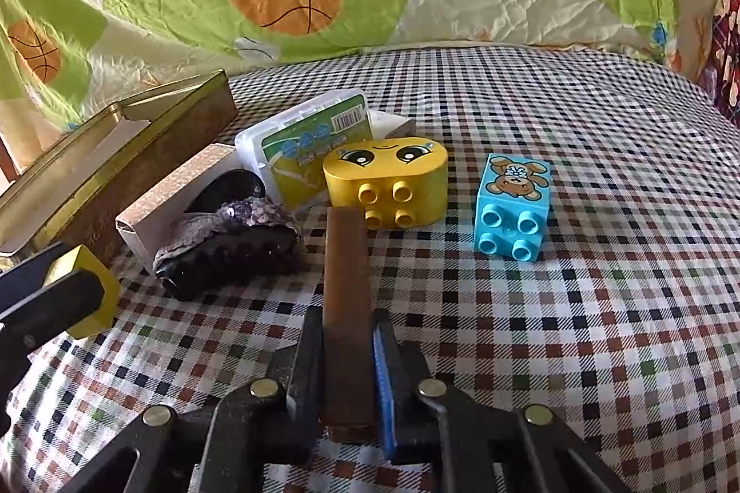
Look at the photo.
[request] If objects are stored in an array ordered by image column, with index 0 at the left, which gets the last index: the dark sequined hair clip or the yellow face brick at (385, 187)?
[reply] The yellow face brick
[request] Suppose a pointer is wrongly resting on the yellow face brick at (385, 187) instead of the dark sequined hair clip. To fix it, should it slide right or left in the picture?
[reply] Left
